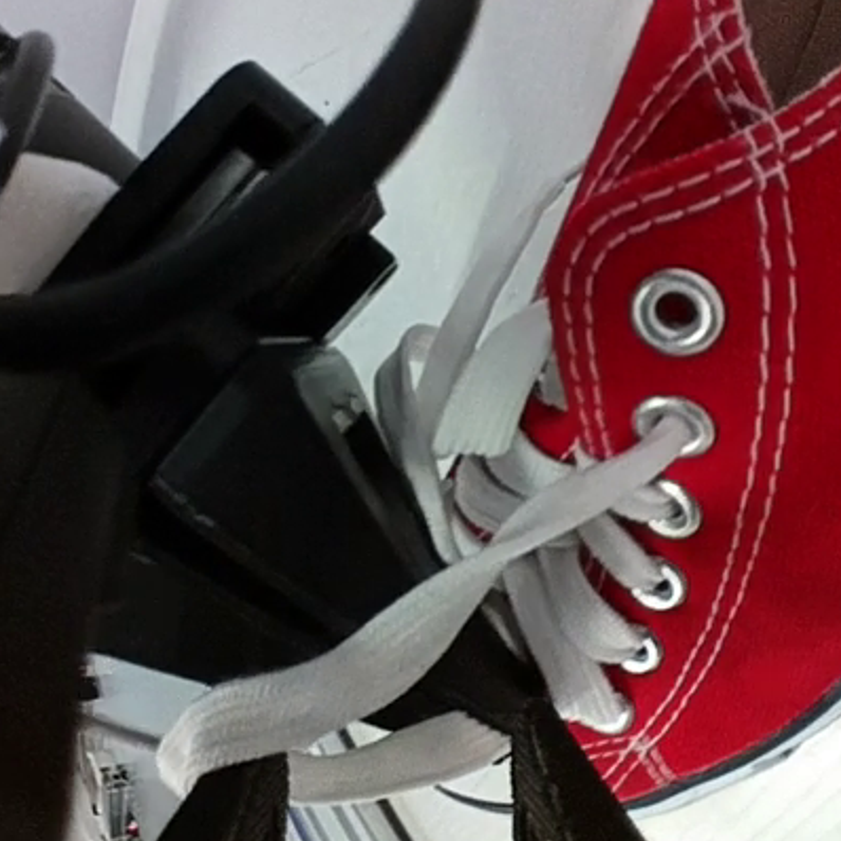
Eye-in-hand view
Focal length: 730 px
Please say distance from gripper finger tip until the shoe at (x=765, y=415). Answer in inches. Just the number.
Answer:
2.5
